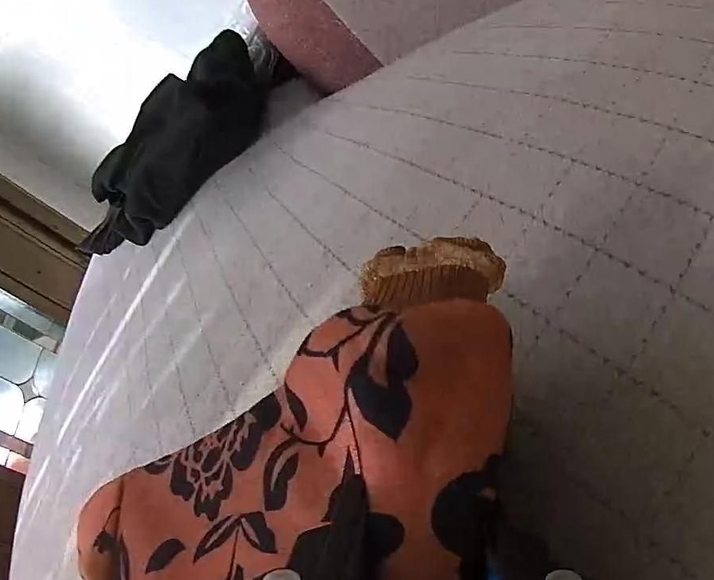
(1) How far is the point at (29,436) from me, looking through this camera? I need it in meters. A rough figure will do. Number only.
Solution: 0.88
(2) What's the difference between how far the point at (230,395) is and how far the point at (513,498) is from the camera? I need it in meters. A rough figure will do. Number only.
Solution: 0.14
(3) What is the depth value of the point at (166,92)? I need it in meters. A rough figure will do. Number only.
Solution: 0.50
(4) depth of the point at (69,50)
I need it in meters. A rough figure will do. Number only.
Solution: 0.79
(5) Give me the depth of the point at (244,425). I need it in meters. A rough figure will do. Number only.
Solution: 0.18
